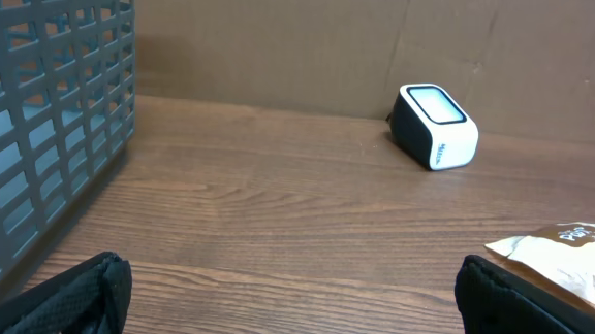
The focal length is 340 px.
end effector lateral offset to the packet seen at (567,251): right 263 mm
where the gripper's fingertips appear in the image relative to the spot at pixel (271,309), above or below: above
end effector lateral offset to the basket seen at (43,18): left 157 mm
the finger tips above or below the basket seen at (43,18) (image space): below
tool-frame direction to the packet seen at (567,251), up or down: down
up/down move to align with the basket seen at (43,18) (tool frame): up 57 mm
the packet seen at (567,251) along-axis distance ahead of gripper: 168 mm
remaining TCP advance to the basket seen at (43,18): 161 mm
